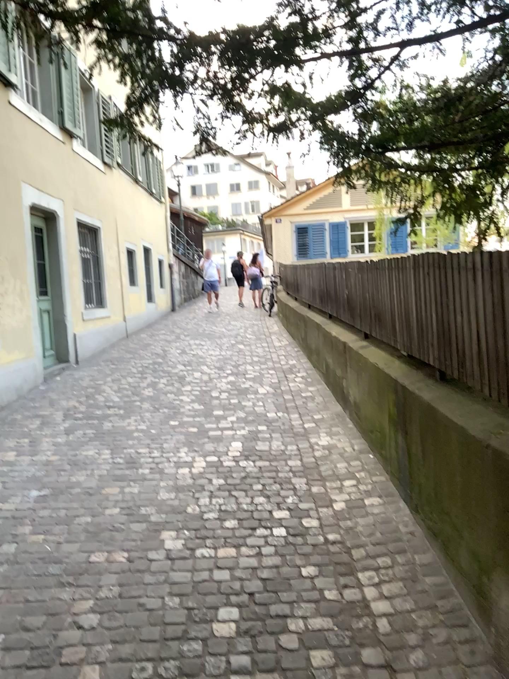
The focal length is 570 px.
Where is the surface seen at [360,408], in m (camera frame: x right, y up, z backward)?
(0.82, -0.56, -4.44)

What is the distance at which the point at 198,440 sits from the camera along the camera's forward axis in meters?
4.60

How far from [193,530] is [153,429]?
1921 mm

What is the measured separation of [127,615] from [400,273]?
2.28m

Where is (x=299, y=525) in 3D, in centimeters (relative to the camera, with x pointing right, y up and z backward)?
(24, -103, -312)

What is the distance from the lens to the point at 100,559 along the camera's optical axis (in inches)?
110

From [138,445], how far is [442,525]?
105 inches

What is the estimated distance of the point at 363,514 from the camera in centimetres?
318

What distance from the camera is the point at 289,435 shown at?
183 inches

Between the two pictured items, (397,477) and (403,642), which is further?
(397,477)

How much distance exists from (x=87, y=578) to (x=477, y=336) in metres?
2.06

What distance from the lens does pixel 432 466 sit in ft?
8.63

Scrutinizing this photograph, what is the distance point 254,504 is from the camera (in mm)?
3414

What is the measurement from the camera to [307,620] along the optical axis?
7.58 feet

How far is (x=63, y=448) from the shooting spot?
4461 mm

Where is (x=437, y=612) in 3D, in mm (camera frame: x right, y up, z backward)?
(735, -1112, -2291)

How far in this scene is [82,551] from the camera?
2.88 m

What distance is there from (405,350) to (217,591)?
71.0 inches

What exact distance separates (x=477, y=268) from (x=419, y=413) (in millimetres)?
866
